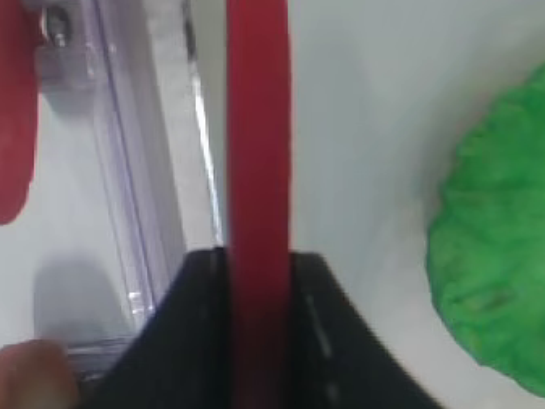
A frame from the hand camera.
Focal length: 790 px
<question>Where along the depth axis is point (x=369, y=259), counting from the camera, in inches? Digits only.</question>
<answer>10.5</answer>
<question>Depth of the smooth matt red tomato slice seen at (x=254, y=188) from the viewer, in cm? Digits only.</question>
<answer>9.6</answer>
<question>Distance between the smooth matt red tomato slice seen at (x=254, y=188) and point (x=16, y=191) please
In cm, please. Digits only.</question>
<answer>11.4</answer>
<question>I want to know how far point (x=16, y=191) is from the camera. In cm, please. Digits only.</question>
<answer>19.3</answer>
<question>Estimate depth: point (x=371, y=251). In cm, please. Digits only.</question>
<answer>26.5</answer>
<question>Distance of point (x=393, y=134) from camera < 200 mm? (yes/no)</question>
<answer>No</answer>
